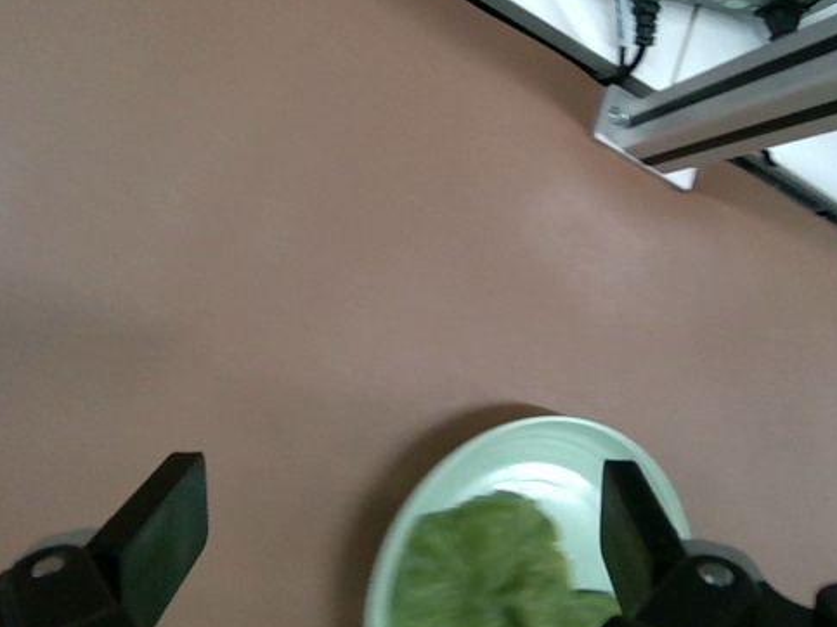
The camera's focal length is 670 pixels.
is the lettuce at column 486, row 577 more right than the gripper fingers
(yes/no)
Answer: Yes
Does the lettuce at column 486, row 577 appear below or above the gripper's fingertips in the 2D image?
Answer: Below
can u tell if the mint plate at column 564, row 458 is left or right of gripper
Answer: Right
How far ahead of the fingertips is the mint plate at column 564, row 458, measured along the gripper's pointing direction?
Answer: ~21.7 cm
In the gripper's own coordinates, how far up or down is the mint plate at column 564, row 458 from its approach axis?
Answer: Down 8.4 cm
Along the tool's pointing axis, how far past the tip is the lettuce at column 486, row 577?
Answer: ~18.6 cm
